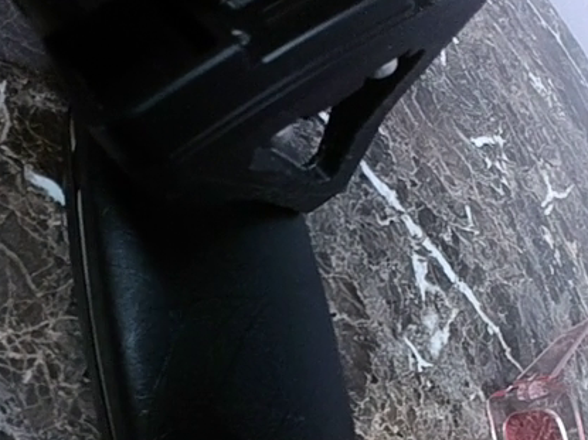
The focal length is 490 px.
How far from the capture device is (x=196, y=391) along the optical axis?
10.3cm

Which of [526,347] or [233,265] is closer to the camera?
[233,265]

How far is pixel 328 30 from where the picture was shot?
0.06 meters

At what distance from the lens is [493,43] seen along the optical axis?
346 mm

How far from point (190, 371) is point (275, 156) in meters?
0.05

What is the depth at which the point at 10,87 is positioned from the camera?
13.6 cm

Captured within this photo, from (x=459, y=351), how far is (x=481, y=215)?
7.8 cm

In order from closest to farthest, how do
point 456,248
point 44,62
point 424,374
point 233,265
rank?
1. point 233,265
2. point 44,62
3. point 424,374
4. point 456,248

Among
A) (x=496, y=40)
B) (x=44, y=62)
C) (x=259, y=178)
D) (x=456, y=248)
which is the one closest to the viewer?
(x=259, y=178)

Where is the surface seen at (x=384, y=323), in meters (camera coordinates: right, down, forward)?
(0.035, 0.039, 0.180)

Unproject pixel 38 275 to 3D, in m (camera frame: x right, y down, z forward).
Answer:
(-0.071, 0.015, 0.121)

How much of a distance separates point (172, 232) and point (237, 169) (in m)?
0.04

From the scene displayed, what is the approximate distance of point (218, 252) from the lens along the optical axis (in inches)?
4.64

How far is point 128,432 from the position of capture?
0.09 metres

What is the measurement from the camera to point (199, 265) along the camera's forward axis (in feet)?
0.38

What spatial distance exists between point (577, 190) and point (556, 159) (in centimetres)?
3.1

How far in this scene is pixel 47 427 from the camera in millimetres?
107

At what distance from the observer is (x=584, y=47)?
53.2 centimetres

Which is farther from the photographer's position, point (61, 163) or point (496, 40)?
point (496, 40)

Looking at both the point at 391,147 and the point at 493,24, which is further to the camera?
the point at 493,24

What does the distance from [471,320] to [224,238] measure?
5.45 inches

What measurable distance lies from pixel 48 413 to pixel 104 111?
0.310 feet

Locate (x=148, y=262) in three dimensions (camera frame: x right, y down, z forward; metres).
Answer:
(-0.033, 0.010, 0.108)
